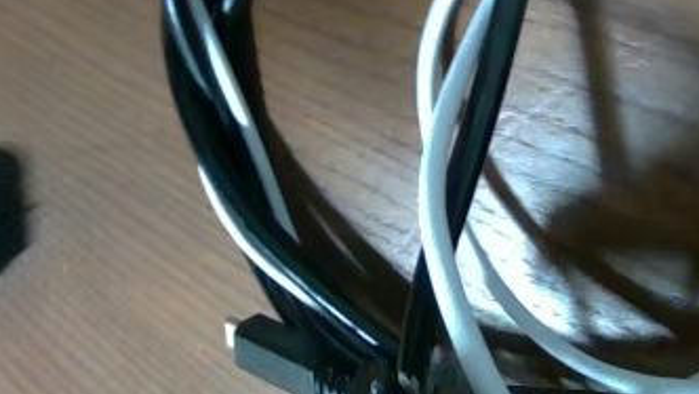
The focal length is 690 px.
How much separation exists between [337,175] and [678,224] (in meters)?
0.061

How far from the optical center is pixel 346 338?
0.128 m

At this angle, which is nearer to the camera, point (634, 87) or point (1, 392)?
point (634, 87)

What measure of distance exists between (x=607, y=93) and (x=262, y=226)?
0.068m

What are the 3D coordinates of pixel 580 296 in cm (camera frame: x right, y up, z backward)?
(3.7, -1.6, -10.6)

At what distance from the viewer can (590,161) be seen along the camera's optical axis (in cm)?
10.0

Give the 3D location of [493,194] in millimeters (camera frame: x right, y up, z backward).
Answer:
(24, 0, -111)

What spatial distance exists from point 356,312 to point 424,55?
0.048 m

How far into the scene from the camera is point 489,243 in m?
0.113

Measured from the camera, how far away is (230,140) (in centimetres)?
13.5

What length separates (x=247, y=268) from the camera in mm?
152

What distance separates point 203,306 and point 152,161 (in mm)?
36

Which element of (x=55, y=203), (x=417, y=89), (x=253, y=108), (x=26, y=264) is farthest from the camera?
(x=26, y=264)

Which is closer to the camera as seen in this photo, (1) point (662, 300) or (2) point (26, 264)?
(1) point (662, 300)

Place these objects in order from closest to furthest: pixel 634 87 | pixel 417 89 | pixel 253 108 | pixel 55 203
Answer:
1. pixel 634 87
2. pixel 417 89
3. pixel 253 108
4. pixel 55 203

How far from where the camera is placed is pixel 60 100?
0.178 metres

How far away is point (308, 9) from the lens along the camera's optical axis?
0.123m

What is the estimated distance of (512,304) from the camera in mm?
114

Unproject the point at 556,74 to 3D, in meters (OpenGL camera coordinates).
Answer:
(0.031, 0.018, -0.099)

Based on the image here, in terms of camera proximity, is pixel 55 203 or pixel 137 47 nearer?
pixel 137 47

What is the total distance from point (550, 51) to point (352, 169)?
4.4cm

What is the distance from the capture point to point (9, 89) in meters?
0.191

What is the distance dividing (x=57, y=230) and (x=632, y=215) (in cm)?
15.7
